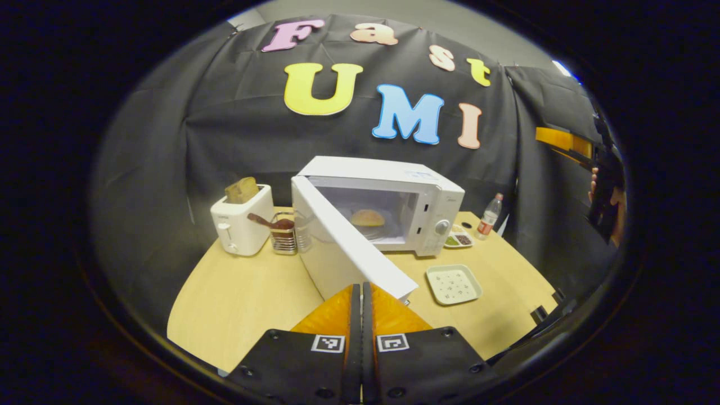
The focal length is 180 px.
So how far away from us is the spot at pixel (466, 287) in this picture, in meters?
0.409

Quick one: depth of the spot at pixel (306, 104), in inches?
24.4

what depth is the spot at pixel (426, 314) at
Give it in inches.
13.3

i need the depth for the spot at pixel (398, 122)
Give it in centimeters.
74.7

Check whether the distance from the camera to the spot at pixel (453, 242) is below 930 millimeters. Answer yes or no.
Yes

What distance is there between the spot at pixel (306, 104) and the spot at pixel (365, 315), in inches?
31.7

